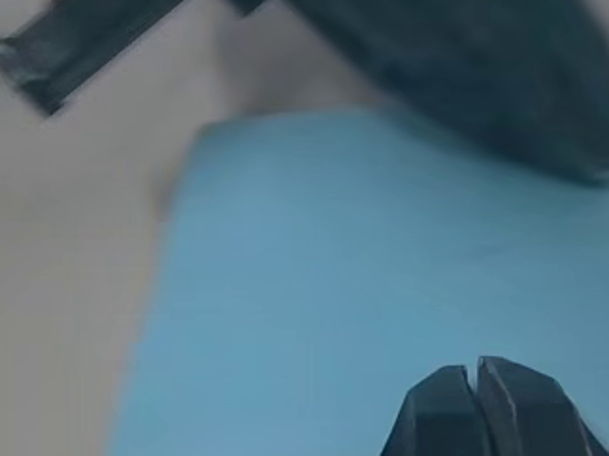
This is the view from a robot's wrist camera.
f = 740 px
Check which of the surface at [281, 375] and the surface at [138, 170] is farther from the camera.

The surface at [138, 170].

Tell me the distance from the camera to the surface at [338, 443].

10.3 cm.

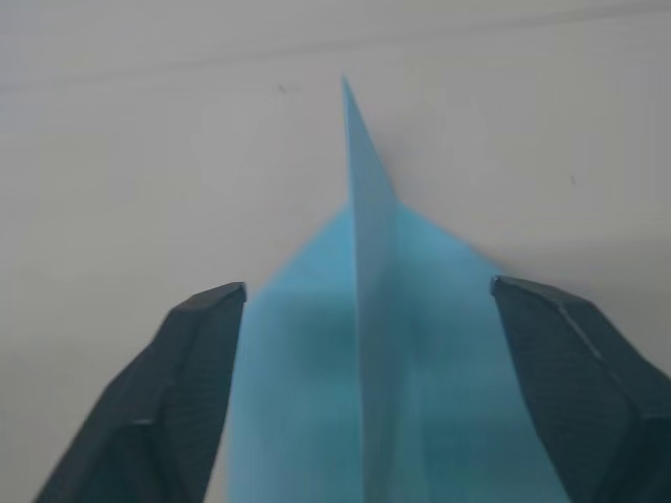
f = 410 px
Check which of the surface at [625, 374] and the surface at [435, 444] is farther from the camera.

The surface at [435, 444].

Tell me the distance from the camera to the surface at [123, 385].

6.3 cm.

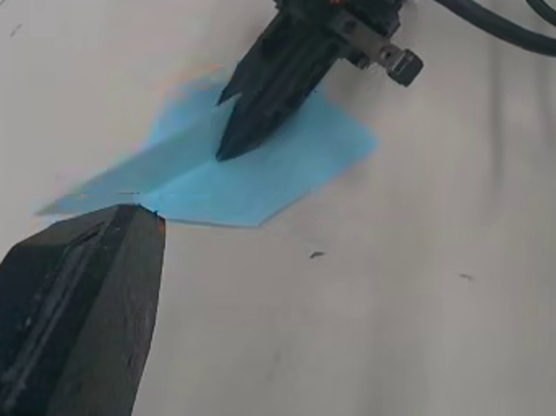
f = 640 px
Tell me the distance from the camera to the paper airplane near [219, 170].

29.3 cm.

